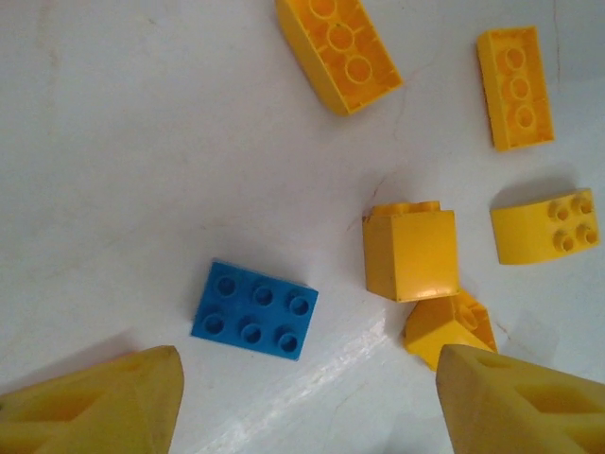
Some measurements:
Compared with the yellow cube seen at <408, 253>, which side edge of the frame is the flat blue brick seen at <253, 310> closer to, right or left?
left
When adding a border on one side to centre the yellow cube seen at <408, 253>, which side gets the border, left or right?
right
